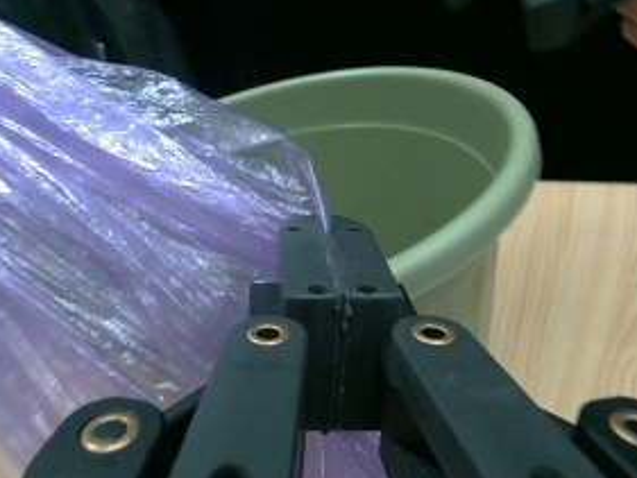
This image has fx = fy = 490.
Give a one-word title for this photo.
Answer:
Gripper
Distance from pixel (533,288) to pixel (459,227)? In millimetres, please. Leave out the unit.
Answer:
262
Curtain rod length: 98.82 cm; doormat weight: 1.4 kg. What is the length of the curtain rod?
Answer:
98.82 cm
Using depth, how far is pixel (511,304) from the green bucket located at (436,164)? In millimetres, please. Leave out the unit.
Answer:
173
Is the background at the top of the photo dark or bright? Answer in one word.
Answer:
Dark
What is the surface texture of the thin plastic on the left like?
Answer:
Shiny and wrinkled
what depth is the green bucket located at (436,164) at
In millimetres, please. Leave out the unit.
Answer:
262
